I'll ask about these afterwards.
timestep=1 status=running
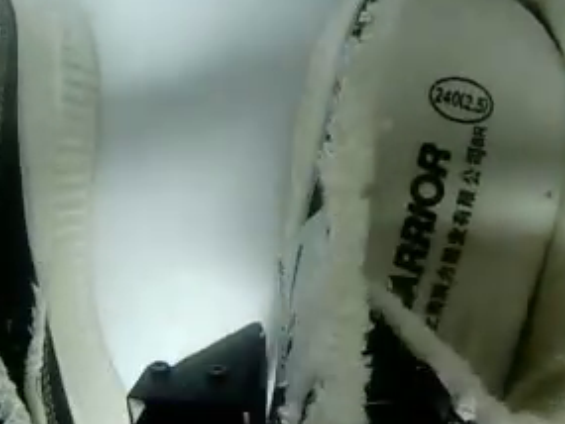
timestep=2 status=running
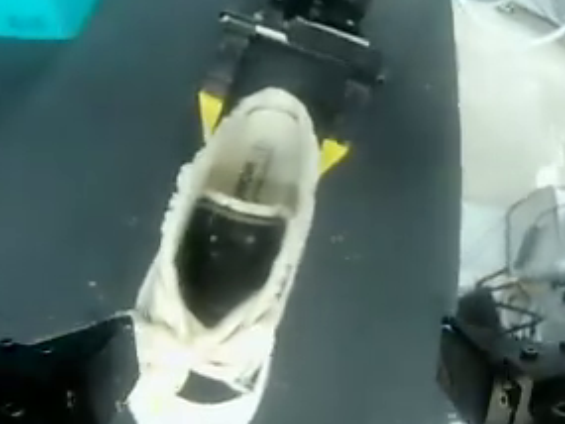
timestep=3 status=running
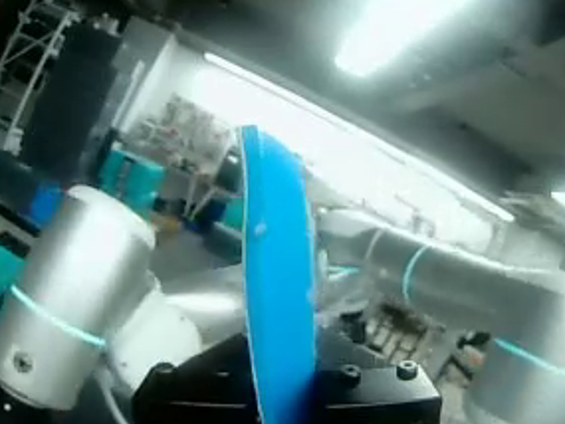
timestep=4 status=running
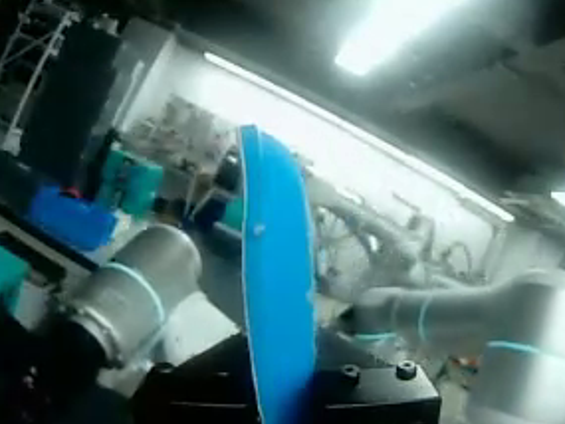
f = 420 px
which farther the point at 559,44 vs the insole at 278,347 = The point at 559,44.
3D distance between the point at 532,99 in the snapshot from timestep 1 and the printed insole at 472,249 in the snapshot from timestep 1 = 44 millimeters.
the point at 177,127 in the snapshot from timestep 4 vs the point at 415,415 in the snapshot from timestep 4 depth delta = 5211 millimeters.
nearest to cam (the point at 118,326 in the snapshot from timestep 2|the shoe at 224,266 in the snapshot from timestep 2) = The point at 118,326 in the snapshot from timestep 2.
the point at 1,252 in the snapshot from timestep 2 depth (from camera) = 287 millimeters.
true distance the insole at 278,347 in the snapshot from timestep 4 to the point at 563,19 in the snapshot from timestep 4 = 2945 millimeters.
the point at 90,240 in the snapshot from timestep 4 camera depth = 1451 millimeters.
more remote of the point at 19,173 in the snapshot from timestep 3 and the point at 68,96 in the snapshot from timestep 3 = The point at 68,96 in the snapshot from timestep 3.
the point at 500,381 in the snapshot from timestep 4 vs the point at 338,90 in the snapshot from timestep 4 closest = The point at 500,381 in the snapshot from timestep 4.
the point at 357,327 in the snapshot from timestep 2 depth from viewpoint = 309 millimeters.
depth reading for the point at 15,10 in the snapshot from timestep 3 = 3719 millimeters.
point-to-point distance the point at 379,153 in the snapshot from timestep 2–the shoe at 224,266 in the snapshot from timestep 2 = 183 millimeters.
